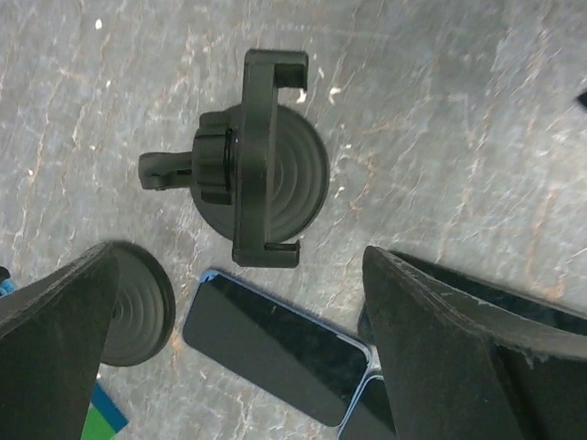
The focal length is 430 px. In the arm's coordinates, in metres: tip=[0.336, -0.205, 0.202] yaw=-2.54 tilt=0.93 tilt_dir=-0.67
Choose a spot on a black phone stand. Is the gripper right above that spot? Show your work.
Black phone stand: pixel (253, 171)
Where the gripper would land: (240, 256)
Gap right in the image ≈ 0.006 m
Gap up in the image ≈ 0.028 m
Image right, in the arm's axes = (cos(yaw), sin(yaw)) = (cos(-2.54), sin(-2.54)) = (-0.824, -0.566)
Image up, in the arm's axes = (-sin(yaw), cos(yaw)) = (0.566, -0.824)
Move = gap right × image right + gap up × image up = 0.006 × (-0.824, -0.566) + 0.028 × (0.566, -0.824) = (0.011, -0.026) m
New position = tip + move = (0.336, -0.205) + (0.011, -0.026) = (0.347, -0.231) m
Distance to move = √(0.011² + (-0.026)²) = 0.028 m
Lined up (within 0.02 m)? 0.028 ≥ 0.02, so no
